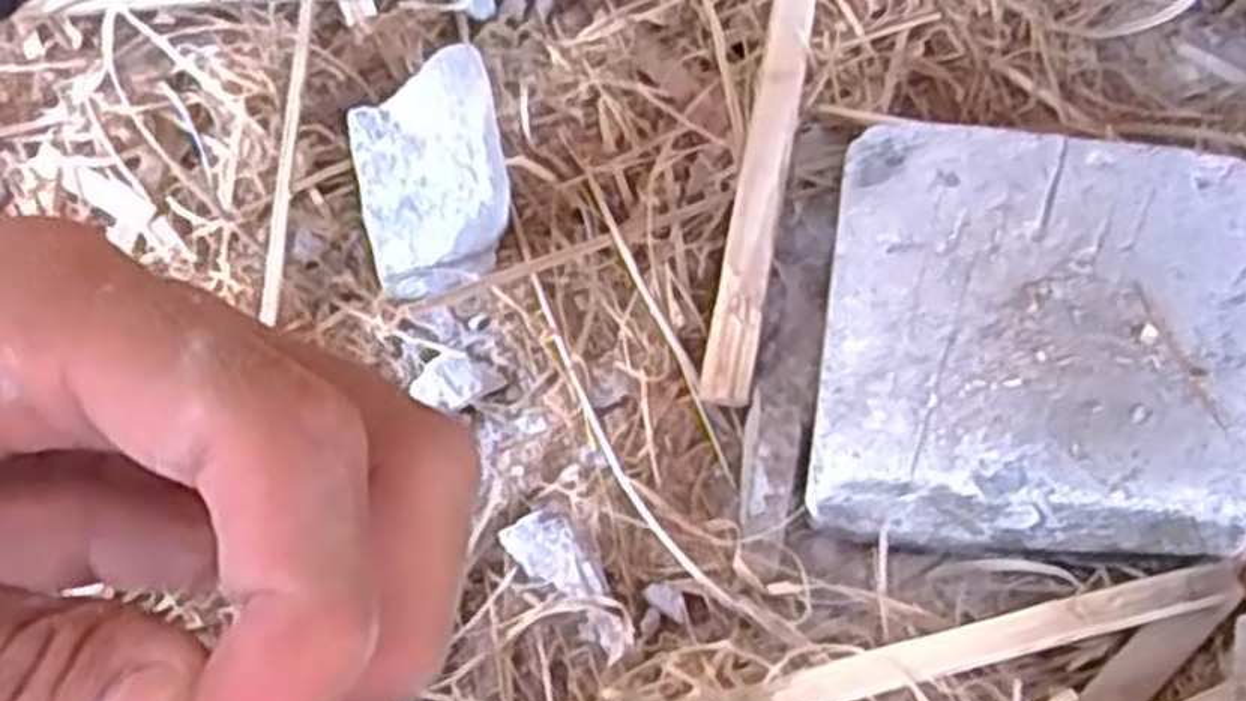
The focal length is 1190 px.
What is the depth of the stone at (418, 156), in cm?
60.9
